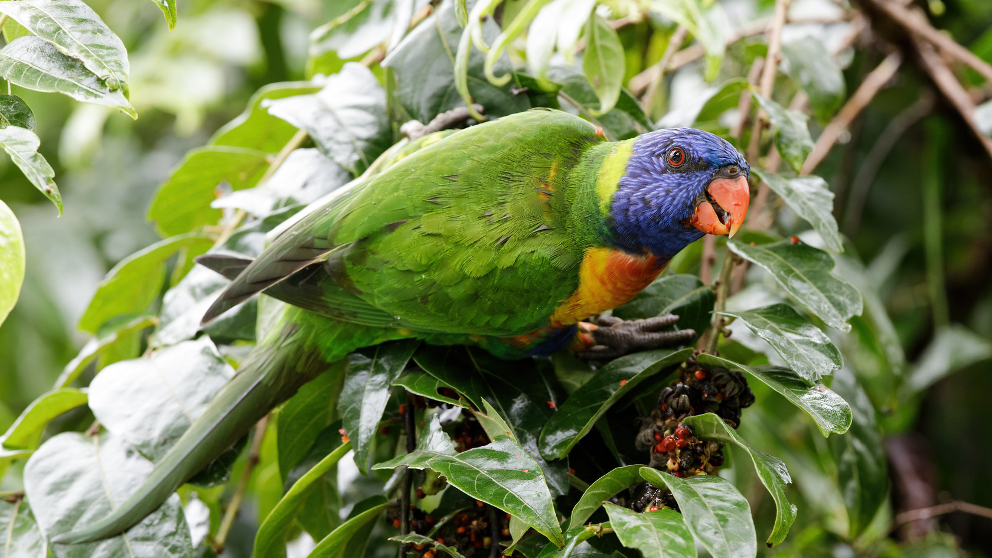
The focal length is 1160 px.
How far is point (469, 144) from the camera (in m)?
0.391
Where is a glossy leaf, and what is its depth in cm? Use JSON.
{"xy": [88, 499], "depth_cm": 37.7}
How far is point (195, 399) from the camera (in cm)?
38.9
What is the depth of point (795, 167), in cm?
39.6
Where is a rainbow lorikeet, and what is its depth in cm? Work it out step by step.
Position in the image: (460, 259)
Endpoints: (55, 539), (727, 143)
Size in pixels = sqrt((727 - 55)^2 + (539 - 143)^2) = 780 px
True size: about 26.1 cm
Distance = focal length * true size / size in pixels = 1160 * 26.1 / 780 = 38.8 cm
